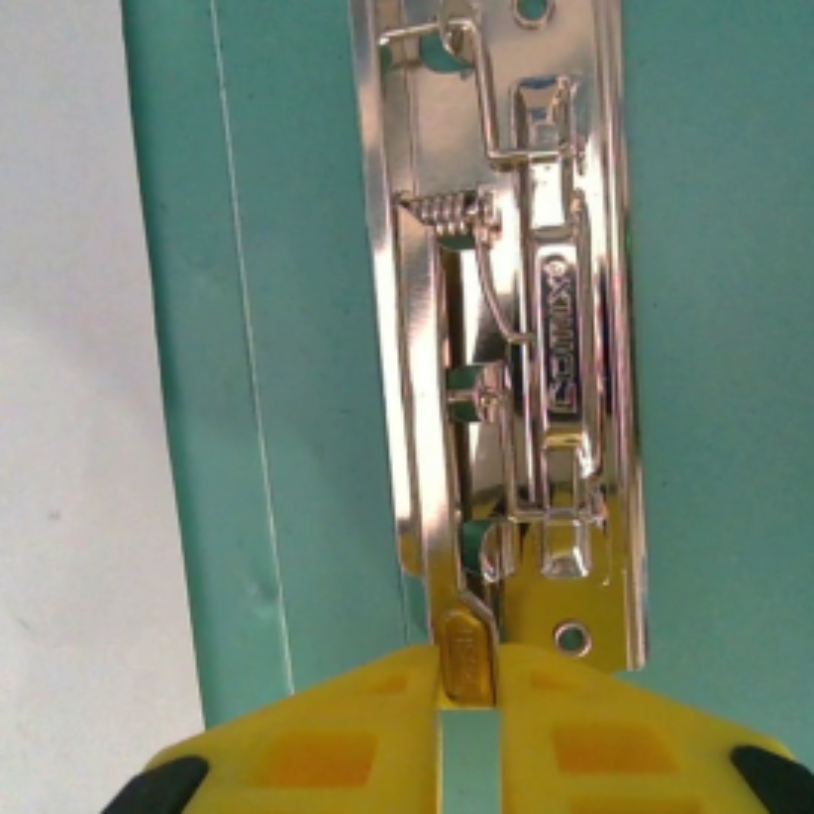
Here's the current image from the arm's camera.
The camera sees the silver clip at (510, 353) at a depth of 95 mm.
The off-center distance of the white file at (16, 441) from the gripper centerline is 71 mm to the left.
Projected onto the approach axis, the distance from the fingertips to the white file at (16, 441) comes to 27 mm.
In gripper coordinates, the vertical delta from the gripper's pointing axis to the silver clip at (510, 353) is 39 mm up.
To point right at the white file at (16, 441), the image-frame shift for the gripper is up.
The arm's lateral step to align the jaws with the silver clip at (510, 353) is 6 mm to the right.
